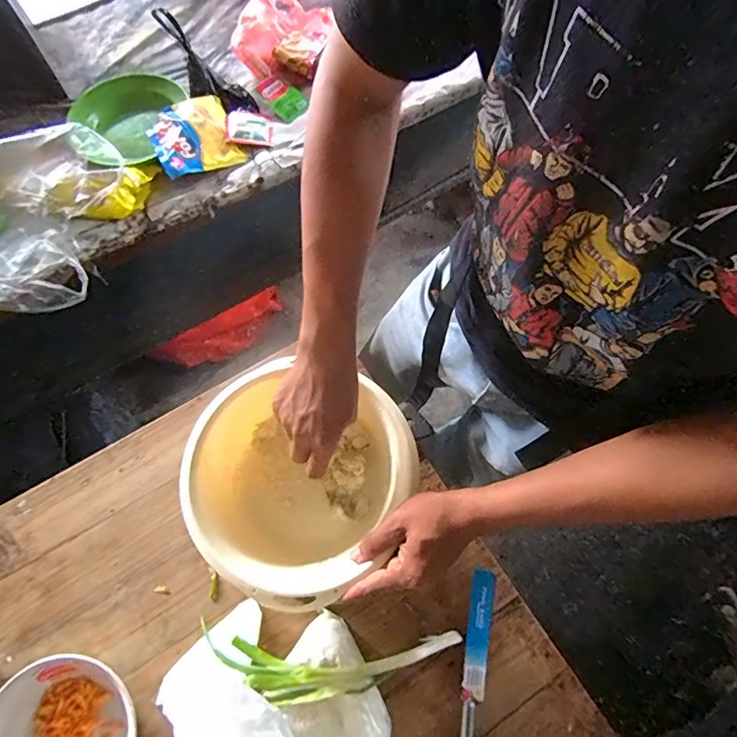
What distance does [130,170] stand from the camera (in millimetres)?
729

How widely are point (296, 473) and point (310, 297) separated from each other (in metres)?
0.246

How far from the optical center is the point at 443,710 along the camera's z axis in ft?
1.628

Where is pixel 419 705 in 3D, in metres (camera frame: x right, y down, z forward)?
(0.056, 0.373, 0.501)

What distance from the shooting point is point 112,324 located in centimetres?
108.6

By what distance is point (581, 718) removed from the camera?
0.492 metres

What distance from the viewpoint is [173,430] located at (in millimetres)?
614

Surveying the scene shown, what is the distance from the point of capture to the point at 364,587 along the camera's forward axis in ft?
1.450

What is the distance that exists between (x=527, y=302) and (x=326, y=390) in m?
0.209

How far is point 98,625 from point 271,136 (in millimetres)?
782

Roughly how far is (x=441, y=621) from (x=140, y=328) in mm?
982

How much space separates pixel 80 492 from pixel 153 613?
18.0 centimetres

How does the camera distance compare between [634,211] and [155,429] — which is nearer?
[634,211]

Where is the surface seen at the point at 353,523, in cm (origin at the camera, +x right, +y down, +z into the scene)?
(-1.8, 18.7, 54.7)

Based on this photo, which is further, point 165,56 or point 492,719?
point 165,56

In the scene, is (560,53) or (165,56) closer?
(560,53)

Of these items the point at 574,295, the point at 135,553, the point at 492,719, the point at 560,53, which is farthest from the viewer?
the point at 135,553

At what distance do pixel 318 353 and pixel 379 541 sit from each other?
0.192 meters

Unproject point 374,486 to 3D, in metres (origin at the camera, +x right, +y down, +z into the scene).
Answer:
(0.007, 0.145, 0.557)

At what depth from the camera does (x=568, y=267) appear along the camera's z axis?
29.4cm

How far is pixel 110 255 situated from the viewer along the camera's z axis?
2.388ft

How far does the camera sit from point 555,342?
35.6 centimetres

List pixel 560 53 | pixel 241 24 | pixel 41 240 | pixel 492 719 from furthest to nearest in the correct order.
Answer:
1. pixel 241 24
2. pixel 41 240
3. pixel 492 719
4. pixel 560 53
